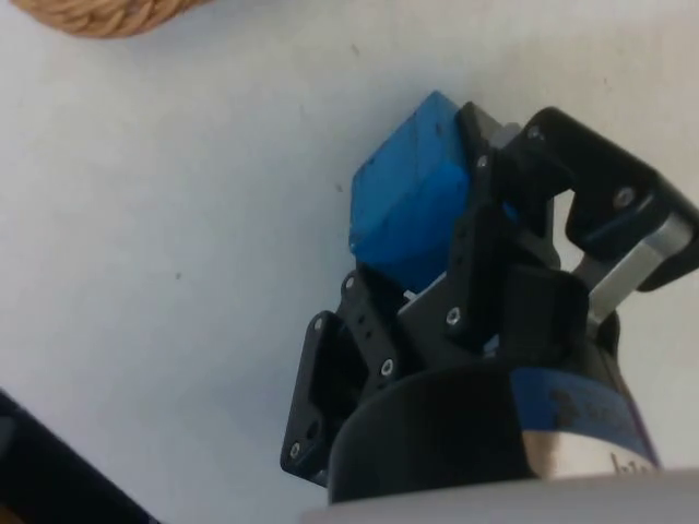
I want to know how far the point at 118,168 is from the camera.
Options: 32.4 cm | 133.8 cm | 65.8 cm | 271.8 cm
32.4 cm
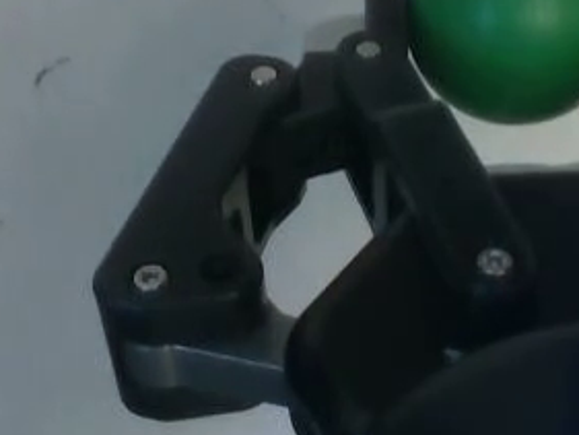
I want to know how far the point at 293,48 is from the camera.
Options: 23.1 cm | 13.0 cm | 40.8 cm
40.8 cm
